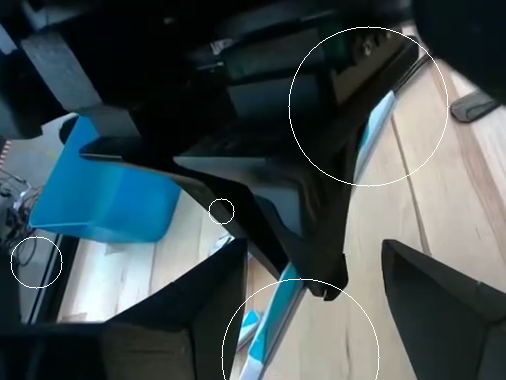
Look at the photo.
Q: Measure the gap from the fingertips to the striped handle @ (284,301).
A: Around 1.8 centimetres.
